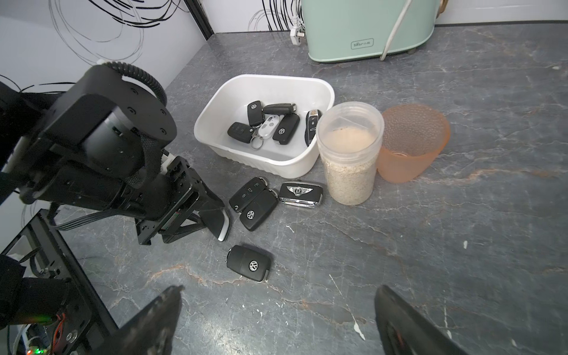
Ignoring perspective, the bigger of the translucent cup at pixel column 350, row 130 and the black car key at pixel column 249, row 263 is the translucent cup.
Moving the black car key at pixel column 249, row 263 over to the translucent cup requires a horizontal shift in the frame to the right.
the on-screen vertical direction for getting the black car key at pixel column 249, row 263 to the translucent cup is up
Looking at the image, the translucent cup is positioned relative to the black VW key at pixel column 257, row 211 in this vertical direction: up.
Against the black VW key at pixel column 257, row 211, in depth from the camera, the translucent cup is closer.
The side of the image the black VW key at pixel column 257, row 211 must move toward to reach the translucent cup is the right.
